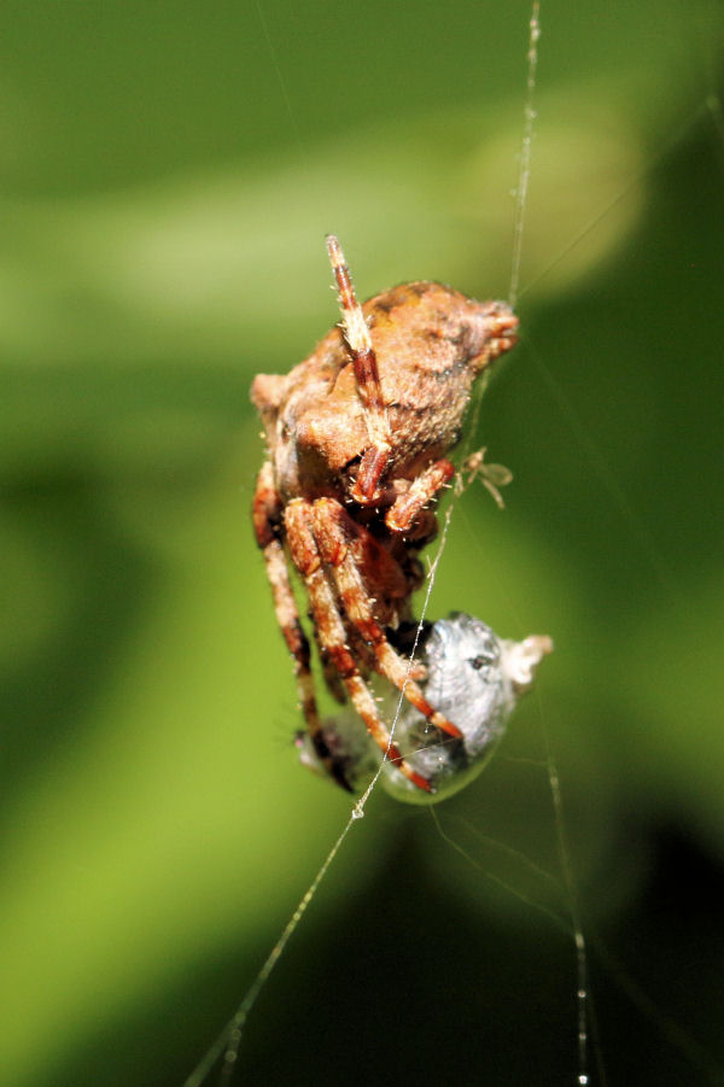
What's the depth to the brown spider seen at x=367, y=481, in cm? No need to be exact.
4

